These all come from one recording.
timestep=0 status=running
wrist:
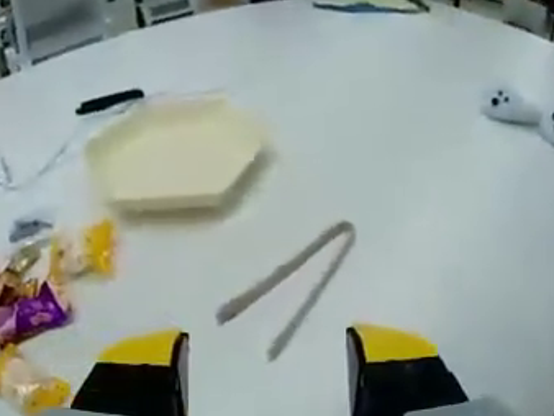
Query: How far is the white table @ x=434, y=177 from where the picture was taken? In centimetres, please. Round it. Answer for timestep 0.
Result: about 37 centimeters
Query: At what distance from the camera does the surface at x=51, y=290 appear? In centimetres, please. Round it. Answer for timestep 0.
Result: about 24 centimeters
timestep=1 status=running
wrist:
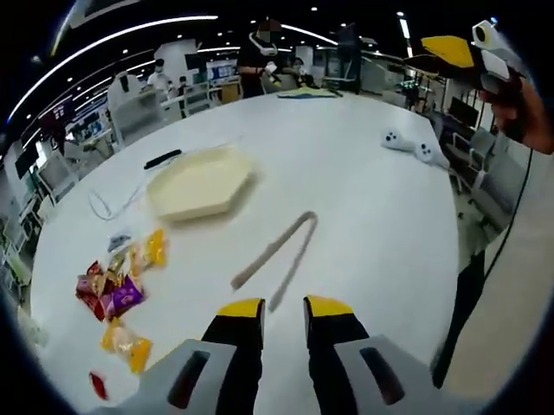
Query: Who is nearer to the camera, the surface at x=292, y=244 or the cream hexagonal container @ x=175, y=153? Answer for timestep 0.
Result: the surface at x=292, y=244
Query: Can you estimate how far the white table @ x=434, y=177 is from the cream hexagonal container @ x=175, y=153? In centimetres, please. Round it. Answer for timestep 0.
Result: about 31 centimeters
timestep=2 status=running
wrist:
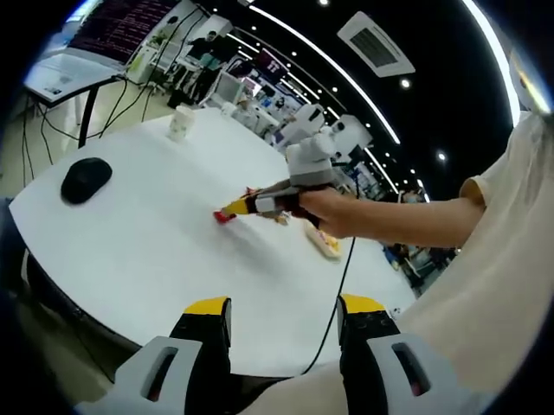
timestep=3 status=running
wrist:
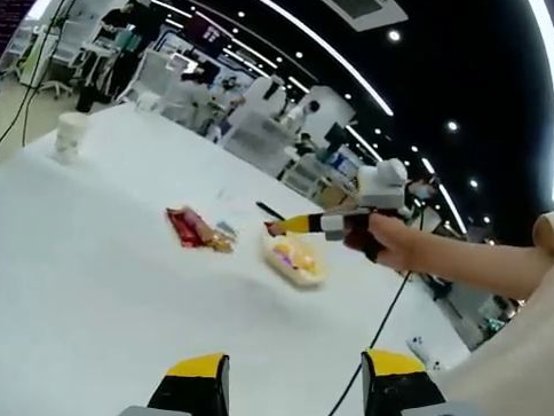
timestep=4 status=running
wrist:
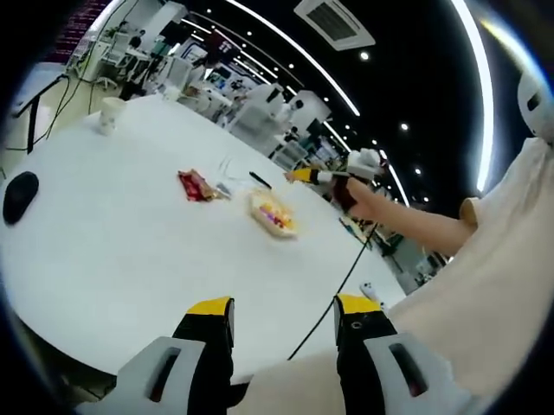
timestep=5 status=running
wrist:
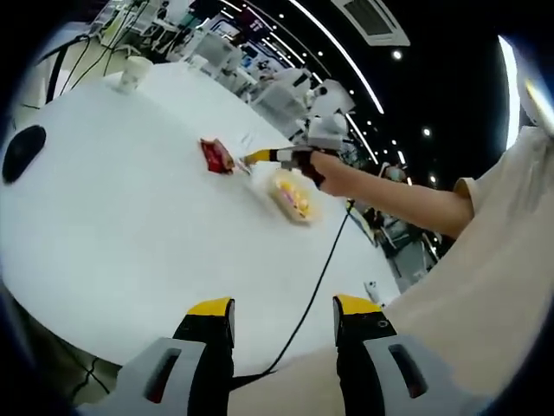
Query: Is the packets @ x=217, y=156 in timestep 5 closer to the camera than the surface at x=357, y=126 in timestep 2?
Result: yes
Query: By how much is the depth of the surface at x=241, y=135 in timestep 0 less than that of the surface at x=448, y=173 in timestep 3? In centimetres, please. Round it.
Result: 387 centimeters
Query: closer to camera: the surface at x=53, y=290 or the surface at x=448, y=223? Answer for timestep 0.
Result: the surface at x=53, y=290
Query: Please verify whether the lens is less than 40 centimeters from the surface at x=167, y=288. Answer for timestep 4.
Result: yes
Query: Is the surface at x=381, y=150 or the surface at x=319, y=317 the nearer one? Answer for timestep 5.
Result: the surface at x=319, y=317
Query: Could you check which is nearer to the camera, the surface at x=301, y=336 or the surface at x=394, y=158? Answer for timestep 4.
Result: the surface at x=301, y=336
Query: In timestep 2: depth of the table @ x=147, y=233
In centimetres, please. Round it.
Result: about 21 centimeters
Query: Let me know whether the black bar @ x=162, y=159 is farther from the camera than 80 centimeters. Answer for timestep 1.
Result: no
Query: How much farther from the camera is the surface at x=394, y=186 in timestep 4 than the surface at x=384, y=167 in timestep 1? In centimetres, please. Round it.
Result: 449 centimeters
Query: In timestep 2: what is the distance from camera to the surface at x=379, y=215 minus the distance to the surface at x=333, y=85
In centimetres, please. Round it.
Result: about -412 centimeters
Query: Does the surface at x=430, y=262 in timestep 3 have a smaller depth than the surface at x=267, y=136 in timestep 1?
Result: yes
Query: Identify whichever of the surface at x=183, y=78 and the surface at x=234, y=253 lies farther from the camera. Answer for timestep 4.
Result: the surface at x=183, y=78
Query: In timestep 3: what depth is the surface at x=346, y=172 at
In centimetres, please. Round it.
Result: about 510 centimeters
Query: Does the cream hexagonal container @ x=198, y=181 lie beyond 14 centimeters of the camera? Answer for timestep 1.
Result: yes
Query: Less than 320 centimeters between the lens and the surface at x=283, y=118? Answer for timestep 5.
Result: yes
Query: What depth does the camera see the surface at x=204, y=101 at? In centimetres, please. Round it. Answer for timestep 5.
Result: about 53 centimeters
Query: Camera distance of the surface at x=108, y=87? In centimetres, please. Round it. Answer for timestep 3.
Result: about 270 centimeters
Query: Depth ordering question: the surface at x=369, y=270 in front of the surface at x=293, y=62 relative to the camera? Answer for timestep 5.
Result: yes
